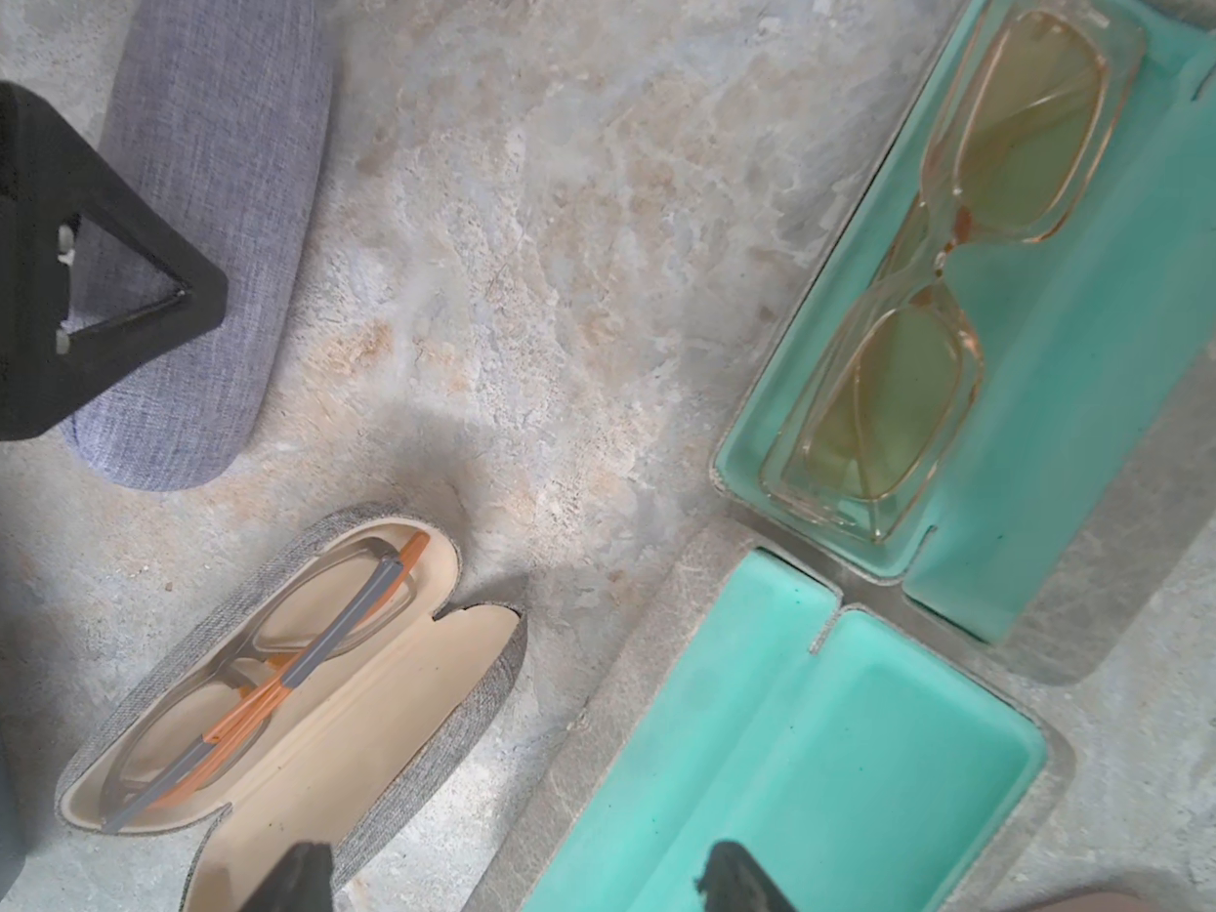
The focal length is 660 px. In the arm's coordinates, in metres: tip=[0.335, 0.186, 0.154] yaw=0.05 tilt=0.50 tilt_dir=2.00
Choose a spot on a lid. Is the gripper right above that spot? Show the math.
Lid: pixel (1097, 308)
Going straight down, the gripper lands at: (598, 638)
Offset right in the image ≈ 0.129 m
Offset up in the image ≈ 0.093 m
Image right, in the arm's axes = (cos(yaw), sin(yaw)) = (cos(0.05), sin(0.05)) = (0.999, 0.050)
Image up, in the arm's axes = (-sin(yaw), cos(yaw)) = (-0.050, 0.999)
Move = offset right * image right + offset up * image up = 0.129 * (0.999, 0.050) + 0.093 * (-0.050, 0.999) = (0.124, 0.099) m
Target = tip + move = (0.335, 0.186) + (0.124, 0.099) = (0.459, 0.285) m
Length of the move = sqrt(0.124^2 + 0.099^2) = 0.159 m
Lined up (within 0.02 m)? 0.159 >= 0.02, so no
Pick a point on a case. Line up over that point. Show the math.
Case: pixel (380, 723)
Going straight down, the gripper lands at: (598, 638)
Offset right in the image ≈ -0.081 m
Offset up in the image ≈ -0.032 m
Image right, in the arm's axes = (cos(yaw), sin(yaw)) = (cos(0.05), sin(0.05)) = (0.999, 0.050)
Image up, in the arm's axes = (-sin(yaw), cos(yaw)) = (-0.050, 0.999)
Move = offset right * image right + offset up * image up = -0.081 * (0.999, 0.050) + (-0.032) * (-0.050, 0.999) = (-0.079, -0.036) m
Target = tip + move = (0.335, 0.186) + (-0.079, -0.036) = (0.256, 0.150) m
Length of the move = sqrt((-0.079)^2 + (-0.036)^2) = 0.087 m
Lined up to begin with (within 0.02 m)? 0.087 >= 0.02, so no
